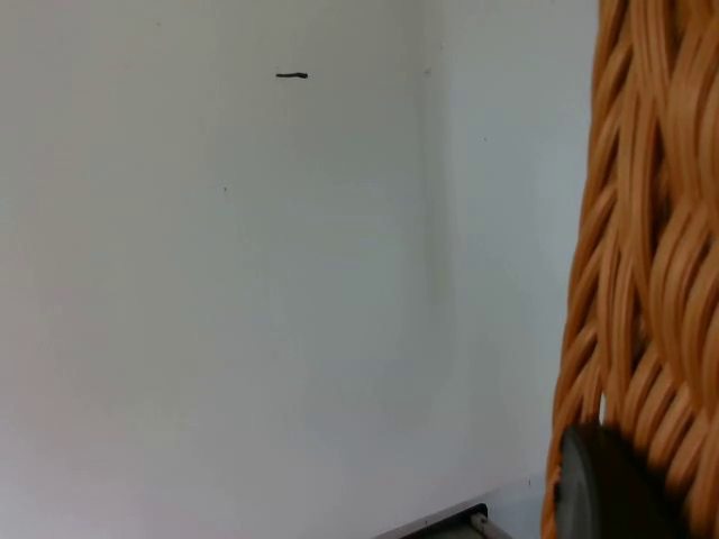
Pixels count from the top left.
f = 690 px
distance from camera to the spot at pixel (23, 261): 27.0 cm
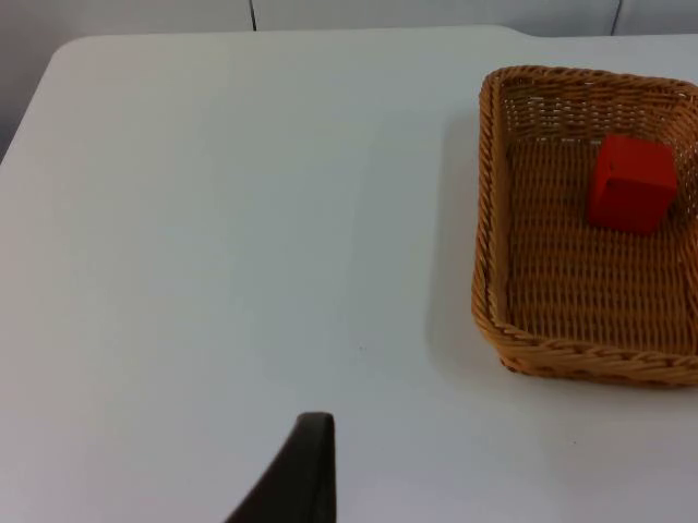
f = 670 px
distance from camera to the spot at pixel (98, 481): 41.5 cm
